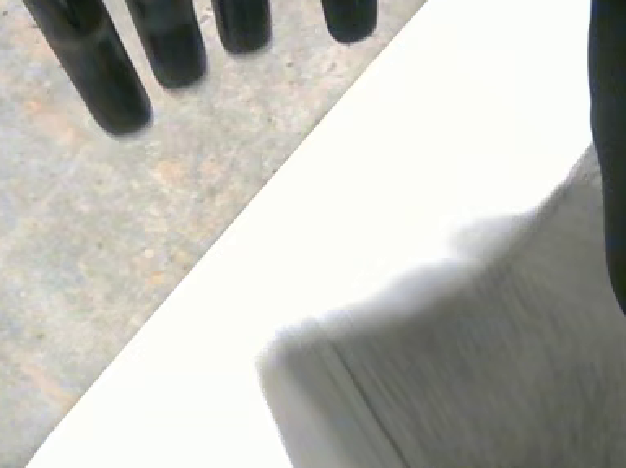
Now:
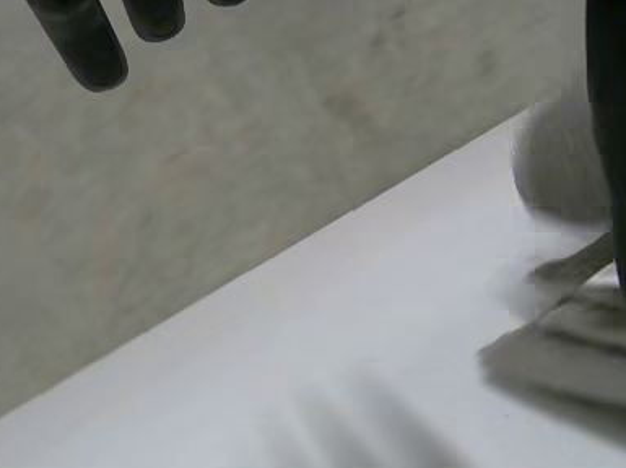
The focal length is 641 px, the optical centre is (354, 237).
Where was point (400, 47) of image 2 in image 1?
out of view
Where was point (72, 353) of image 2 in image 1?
[167, 261]
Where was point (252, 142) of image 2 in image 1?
out of view
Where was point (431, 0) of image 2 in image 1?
out of view
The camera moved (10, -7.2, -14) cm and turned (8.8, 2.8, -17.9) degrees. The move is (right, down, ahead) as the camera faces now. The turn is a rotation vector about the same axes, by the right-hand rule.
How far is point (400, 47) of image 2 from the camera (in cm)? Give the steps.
Same point in image 1: out of view, so can't triangulate
Depth by eye ~ 71.1 cm
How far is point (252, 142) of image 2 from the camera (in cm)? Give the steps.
Same point in image 1: out of view, so can't triangulate
Depth by eye ~ 67.3 cm
